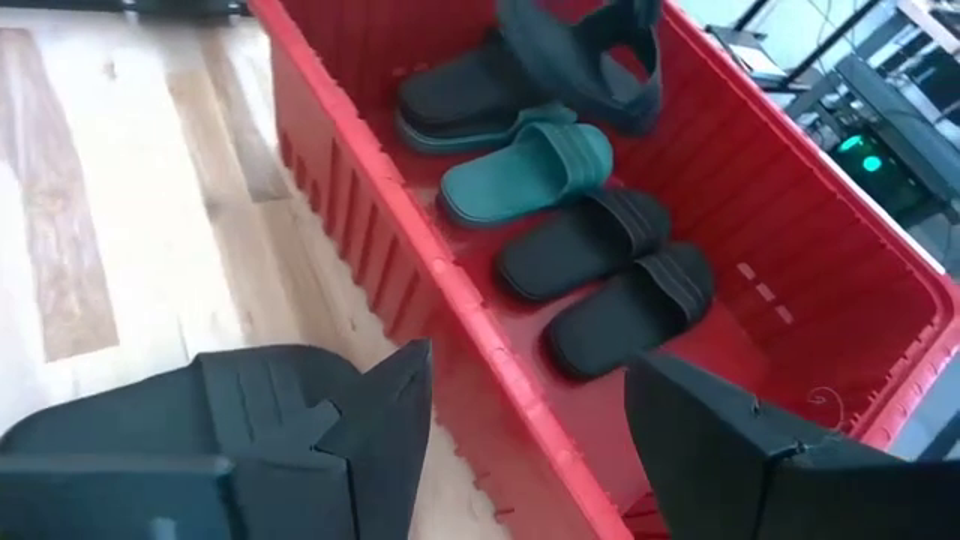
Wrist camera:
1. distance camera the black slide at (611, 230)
Roughly 559 millimeters.
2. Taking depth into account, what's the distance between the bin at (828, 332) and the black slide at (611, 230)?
Best guess: 253 millimeters.
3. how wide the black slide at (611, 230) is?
91 millimeters, roughly.
